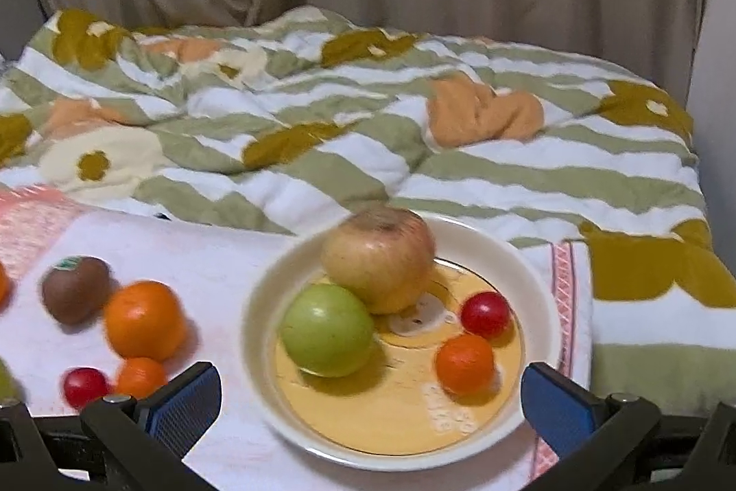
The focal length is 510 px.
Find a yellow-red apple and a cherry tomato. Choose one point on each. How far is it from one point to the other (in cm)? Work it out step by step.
Yellow-red apple: at (381, 255), depth: about 30.8 cm
Cherry tomato: at (485, 314), depth: about 31.3 cm
Offset across the image: about 7.5 cm
Depth offset = 31.3 - 30.8 = 0.5 cm
Distance = sqrt(offset across the image^2 + depth offset^2) = sqrt(7.5^2 + 0.5^2) = 7.5 cm
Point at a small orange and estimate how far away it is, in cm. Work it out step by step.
Position in the image: (465, 364)
Opposite edges: (457, 397), (471, 334)
Span in the image = sqrt((471 - 457)^2 + (397 - 334)^2) = 65 px
True span: about 3.8 cm
Depth = focal length * true span / span in the image = 510 * 3.8 / 65 = 29.8 cm
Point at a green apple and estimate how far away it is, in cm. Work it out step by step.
Position in the image: (326, 330)
Opposite edges: (295, 295), (360, 371)
Span in the image = sqrt((360 - 295)^2 + (371 - 295)^2) = 100 px
True span: about 5.8 cm
Depth = focal length * true span / span in the image = 510 * 5.8 / 100 = 29.6 cm
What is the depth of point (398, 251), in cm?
30.8
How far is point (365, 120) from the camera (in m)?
0.847
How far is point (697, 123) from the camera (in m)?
1.032
